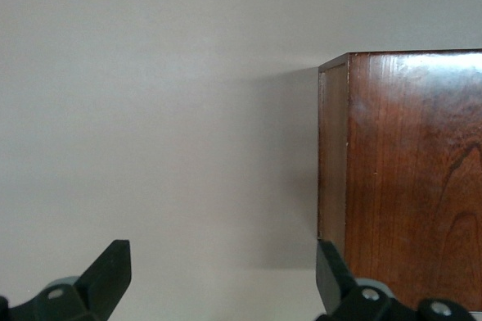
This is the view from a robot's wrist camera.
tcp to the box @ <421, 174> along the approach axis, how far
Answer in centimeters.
Still 23.7 cm.
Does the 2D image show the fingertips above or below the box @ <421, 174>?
The fingertips appear below the box @ <421, 174> in the 2D image.
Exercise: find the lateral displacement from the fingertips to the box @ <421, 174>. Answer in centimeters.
Should be 23.7 cm to the right.
